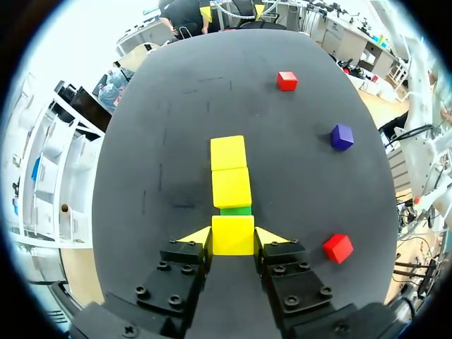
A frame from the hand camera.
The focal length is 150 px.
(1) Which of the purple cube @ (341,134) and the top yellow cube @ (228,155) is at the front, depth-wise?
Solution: top yellow cube
